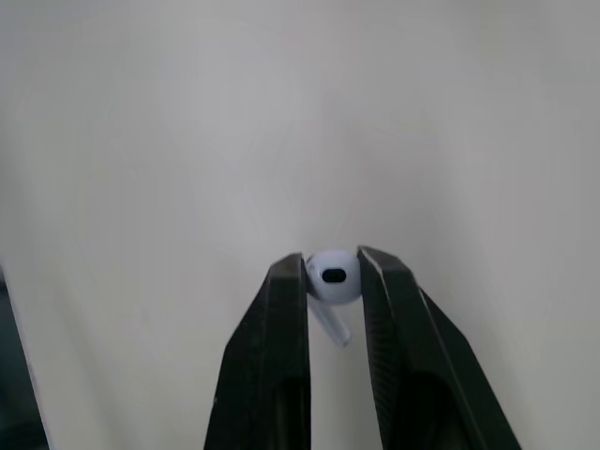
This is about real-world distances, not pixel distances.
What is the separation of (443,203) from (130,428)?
0.527 feet

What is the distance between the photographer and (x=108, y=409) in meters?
0.15

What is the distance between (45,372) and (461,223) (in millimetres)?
184

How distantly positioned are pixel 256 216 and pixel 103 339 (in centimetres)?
8.3

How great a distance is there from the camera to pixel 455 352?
64 mm

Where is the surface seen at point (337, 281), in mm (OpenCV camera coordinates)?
(10, 14, 95)

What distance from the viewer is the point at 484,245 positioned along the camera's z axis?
0.473 feet

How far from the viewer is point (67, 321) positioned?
0.499 feet

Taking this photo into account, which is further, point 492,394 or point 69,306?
point 69,306

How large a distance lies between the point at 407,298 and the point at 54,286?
0.483ft

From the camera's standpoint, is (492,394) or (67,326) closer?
(492,394)

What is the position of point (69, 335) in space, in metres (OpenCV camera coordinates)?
(-0.097, 0.045, 0.152)

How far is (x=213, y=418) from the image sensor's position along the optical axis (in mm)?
58

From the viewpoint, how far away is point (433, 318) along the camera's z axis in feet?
0.22

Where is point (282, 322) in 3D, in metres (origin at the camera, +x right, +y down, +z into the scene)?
(-0.003, 0.018, 0.069)

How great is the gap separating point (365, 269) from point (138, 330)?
0.353 feet

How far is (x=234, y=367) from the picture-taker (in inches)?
2.52

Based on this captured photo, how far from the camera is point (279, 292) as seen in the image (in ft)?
0.25

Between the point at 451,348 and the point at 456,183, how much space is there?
0.10 metres

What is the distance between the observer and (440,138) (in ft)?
0.47
